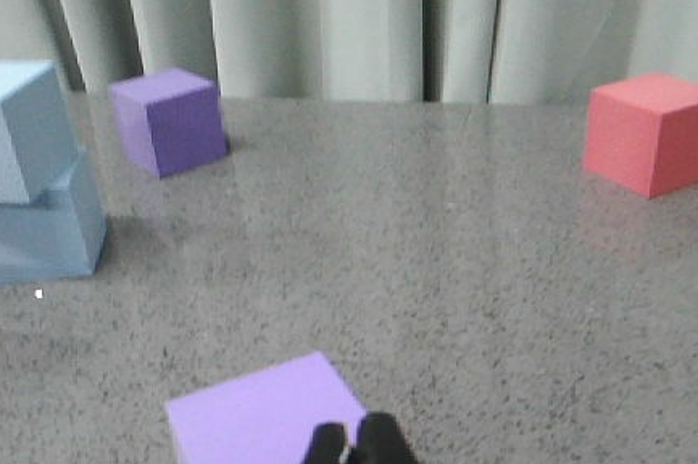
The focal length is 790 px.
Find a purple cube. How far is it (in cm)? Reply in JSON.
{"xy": [168, 110], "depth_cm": 57.7}
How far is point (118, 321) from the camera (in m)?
0.434
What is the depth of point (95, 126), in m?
0.696
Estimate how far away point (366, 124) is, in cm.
66.7
